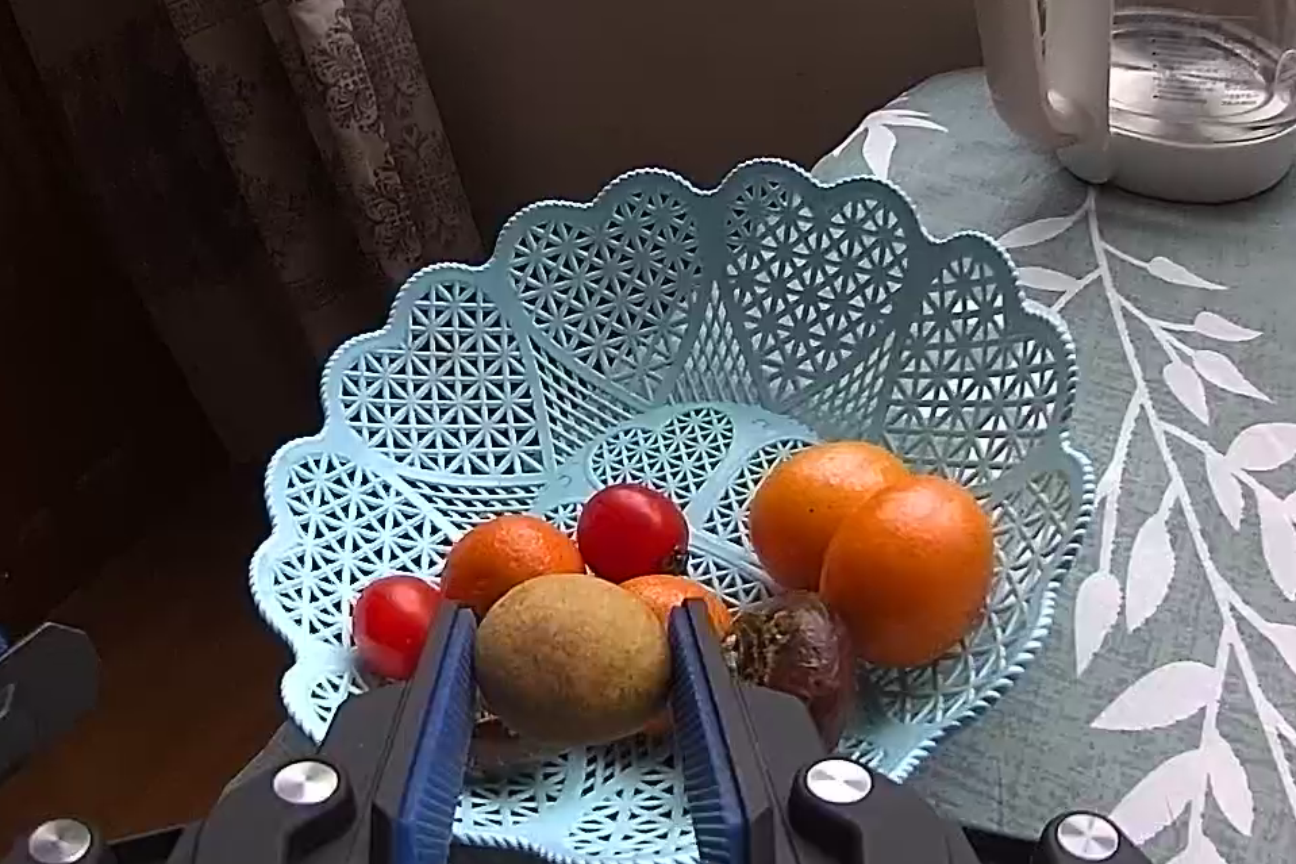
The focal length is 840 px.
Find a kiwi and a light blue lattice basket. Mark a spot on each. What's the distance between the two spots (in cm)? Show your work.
Kiwi: pixel (566, 657), depth ≈ 10.9 cm
Light blue lattice basket: pixel (664, 334), depth ≈ 28.5 cm
Gap across the image ≈ 6.8 cm
Depth gap = 28.5 - 10.9 = 17.6 cm
Distance = √(gap across the image² + depth gap²) = √(6.8² + 17.6²) = 18.9 cm
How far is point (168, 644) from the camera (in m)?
1.38
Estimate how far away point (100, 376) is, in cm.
148.2
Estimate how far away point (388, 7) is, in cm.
79.1
